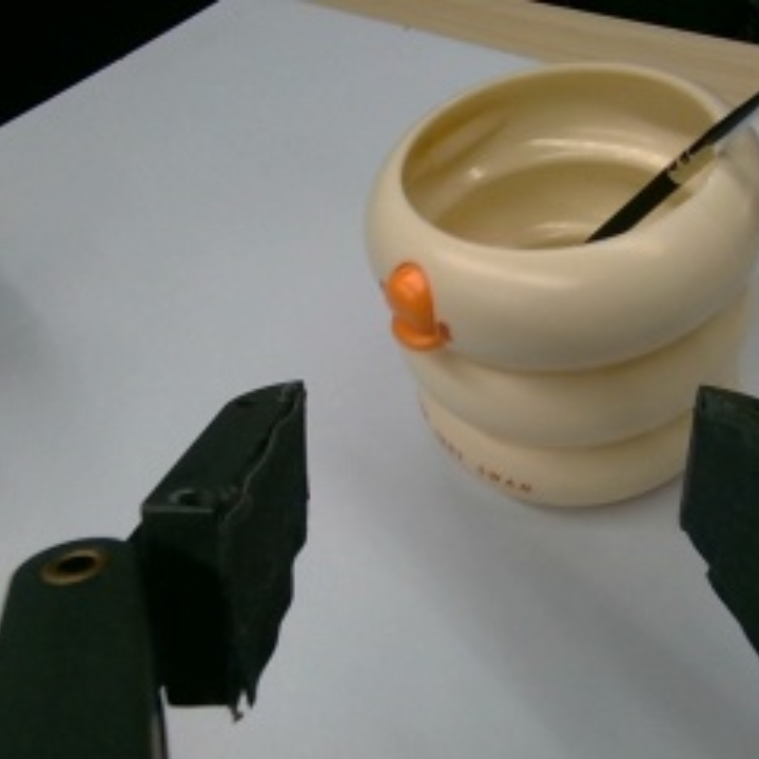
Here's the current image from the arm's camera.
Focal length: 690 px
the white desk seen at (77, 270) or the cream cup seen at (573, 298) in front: cream cup
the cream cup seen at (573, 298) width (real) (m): 0.089
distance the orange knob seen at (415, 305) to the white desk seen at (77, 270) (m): 0.274
